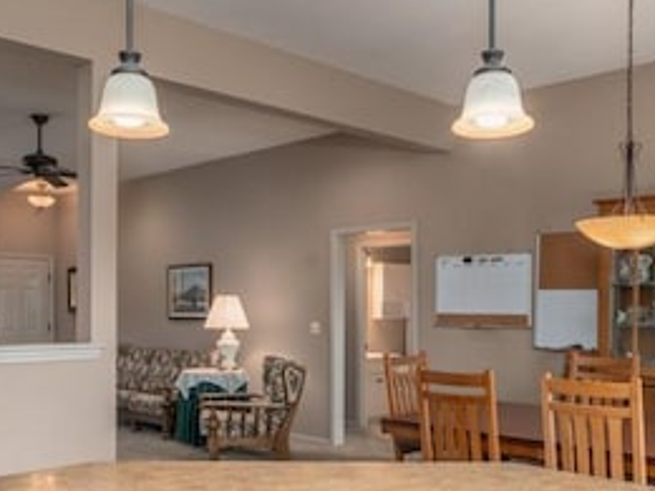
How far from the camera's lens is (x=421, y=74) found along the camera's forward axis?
544cm

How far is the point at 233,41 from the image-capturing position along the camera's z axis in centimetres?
464

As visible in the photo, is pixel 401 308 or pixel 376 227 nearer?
pixel 376 227

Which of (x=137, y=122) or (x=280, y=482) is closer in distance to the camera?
(x=280, y=482)

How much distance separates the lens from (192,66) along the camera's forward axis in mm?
4409

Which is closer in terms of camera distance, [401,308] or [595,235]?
[595,235]

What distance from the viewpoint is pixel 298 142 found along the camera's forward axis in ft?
24.6

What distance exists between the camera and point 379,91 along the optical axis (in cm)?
561

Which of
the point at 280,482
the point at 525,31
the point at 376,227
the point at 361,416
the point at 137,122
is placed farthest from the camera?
the point at 361,416

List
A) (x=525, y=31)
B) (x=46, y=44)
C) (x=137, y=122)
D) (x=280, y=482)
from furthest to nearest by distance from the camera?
(x=525, y=31), (x=46, y=44), (x=137, y=122), (x=280, y=482)

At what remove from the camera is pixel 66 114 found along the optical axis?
247 inches

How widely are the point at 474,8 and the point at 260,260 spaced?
4.01 metres

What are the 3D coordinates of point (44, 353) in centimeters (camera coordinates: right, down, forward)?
(-135, 52, 377)

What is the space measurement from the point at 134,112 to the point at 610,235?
8.27ft

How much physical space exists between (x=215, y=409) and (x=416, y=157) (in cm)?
260

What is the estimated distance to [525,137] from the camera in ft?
19.2

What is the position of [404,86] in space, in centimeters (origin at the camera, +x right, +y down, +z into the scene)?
(53, -108, 574)

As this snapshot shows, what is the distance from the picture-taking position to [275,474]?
75.5 inches

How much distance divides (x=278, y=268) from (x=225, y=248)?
773 millimetres

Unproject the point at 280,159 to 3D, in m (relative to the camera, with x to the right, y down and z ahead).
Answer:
(-0.45, -0.78, 7.68)

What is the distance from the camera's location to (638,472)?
282 centimetres

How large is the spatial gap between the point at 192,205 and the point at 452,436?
18.6 feet

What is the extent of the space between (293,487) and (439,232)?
4.71m
